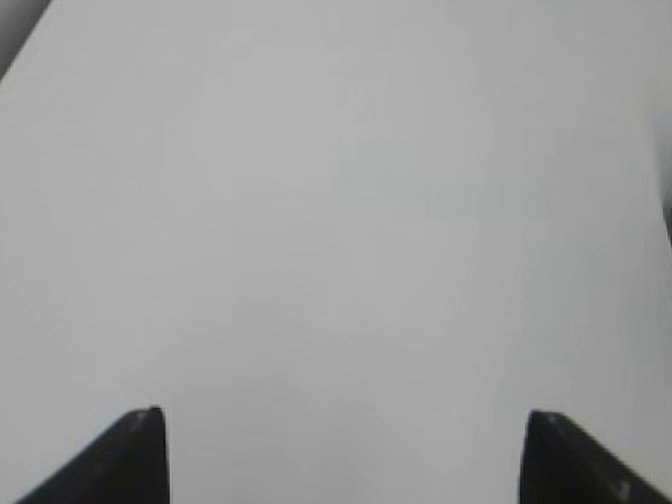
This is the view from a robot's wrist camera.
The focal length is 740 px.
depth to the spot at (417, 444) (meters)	0.381
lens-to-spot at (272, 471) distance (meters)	0.365
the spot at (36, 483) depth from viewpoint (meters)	0.353
